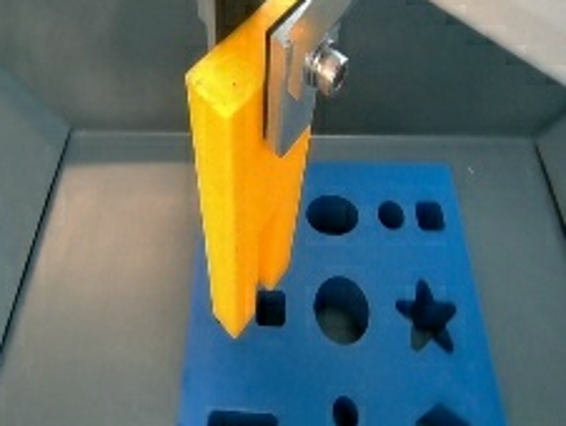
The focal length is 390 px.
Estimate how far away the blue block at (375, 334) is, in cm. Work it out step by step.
True size ~ 22.5 cm
Edge pixels: (189, 334), (484, 334)
Size in pixels = 484 - 189 = 295 px
Distance = focal length * true size / size in pixels = 390 * 22.5 / 295 = 29.7 cm
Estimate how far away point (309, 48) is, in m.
0.12
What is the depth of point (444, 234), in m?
0.33
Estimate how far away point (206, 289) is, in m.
0.33
